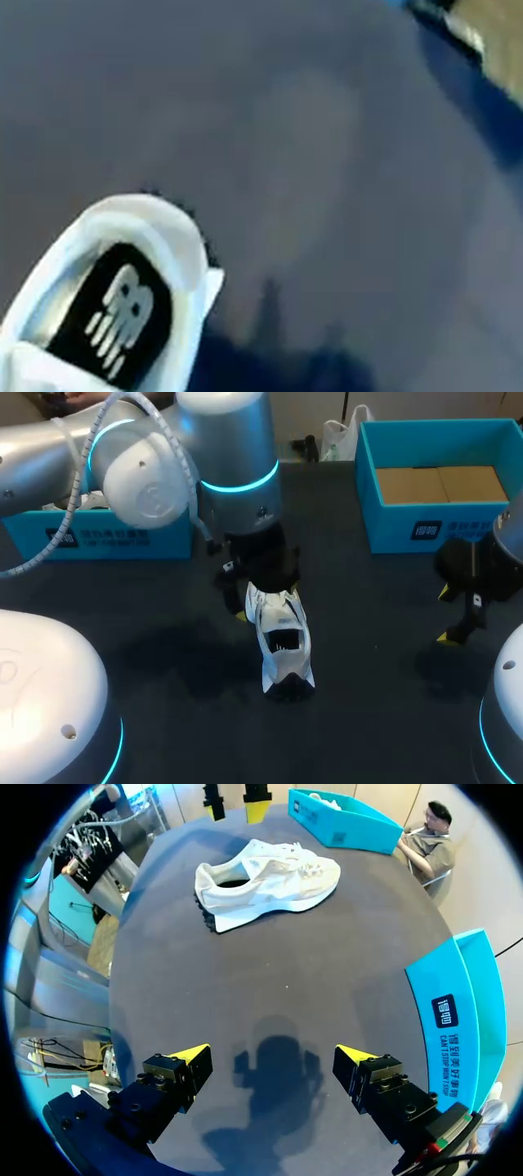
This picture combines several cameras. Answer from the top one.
* **the surface at (301, 106) z distance from camera:** 324 mm
* **the surface at (39, 2) distance to camera:** 308 mm
* **the surface at (337, 215) depth estimate:** 307 mm
* **measured depth of the dark insole at (119, 317):** 220 mm
* **the surface at (340, 274) camera range:** 297 mm
* **distance from camera to the surface at (294, 31):** 344 mm
